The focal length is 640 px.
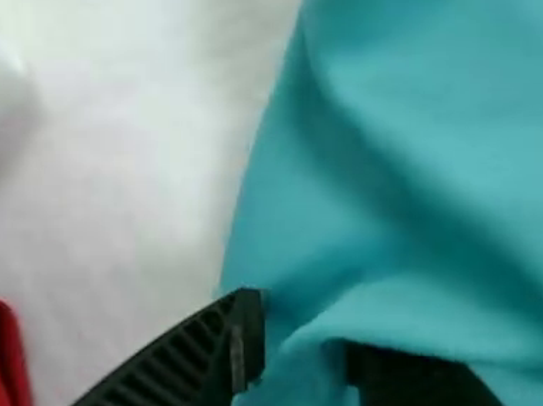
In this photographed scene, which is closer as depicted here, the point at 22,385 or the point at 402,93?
the point at 402,93

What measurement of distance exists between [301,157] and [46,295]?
2.81 inches

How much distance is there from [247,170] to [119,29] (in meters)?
0.040

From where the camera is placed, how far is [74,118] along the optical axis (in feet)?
0.469

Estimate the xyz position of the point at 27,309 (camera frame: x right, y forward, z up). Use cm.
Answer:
(-5.8, 15.6, -2.6)

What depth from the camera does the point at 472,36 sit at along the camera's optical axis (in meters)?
0.121

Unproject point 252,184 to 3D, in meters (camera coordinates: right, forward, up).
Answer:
(-0.004, 0.132, 0.004)

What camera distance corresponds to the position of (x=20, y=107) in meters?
0.145

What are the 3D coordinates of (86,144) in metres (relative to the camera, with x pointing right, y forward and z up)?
(-0.041, 0.144, 0.013)

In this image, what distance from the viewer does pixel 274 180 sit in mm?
131

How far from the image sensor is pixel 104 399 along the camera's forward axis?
0.096m

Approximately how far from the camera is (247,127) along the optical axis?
13.5 cm

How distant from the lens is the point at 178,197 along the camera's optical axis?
14.2 cm

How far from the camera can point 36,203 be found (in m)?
0.149

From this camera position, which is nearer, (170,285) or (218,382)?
(218,382)

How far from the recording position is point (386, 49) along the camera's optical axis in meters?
0.123

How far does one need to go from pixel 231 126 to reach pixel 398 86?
3.6cm

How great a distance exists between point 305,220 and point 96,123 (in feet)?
0.168

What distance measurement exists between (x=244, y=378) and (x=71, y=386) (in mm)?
61

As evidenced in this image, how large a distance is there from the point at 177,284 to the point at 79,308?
2.6 centimetres

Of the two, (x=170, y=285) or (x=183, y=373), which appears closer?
(x=183, y=373)
